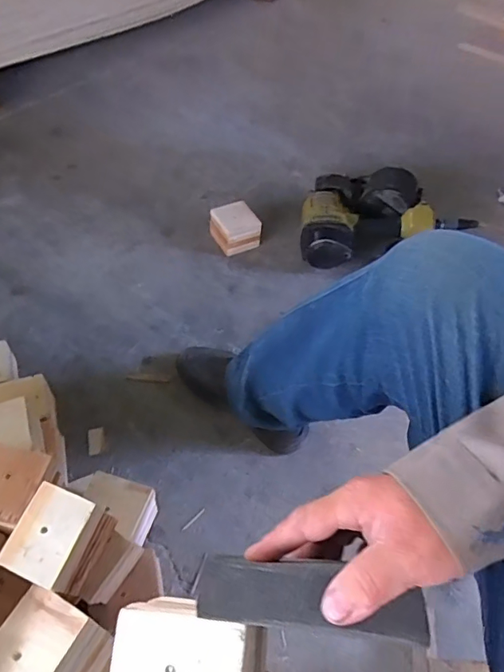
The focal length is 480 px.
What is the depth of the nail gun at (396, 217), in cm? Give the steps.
Edge pixels: (301, 256), (479, 222)
Actual size ≈ 41.7 cm
Size in pixels = √((479 - 301)² + (256 - 222)²) = 181 px
Depth = focal length · actual size / size in pixels = 480 · 41.7 / 181 = 110.6 cm
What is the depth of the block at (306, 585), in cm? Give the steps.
Edge pixels: (195, 582), (426, 611)
Actual size ≈ 14.6 cm
Size in pixels = √((426 - 195)² + (611 - 582)²) = 233 px
Depth = focal length · actual size / size in pixels = 480 · 14.6 / 233 = 30.1 cm
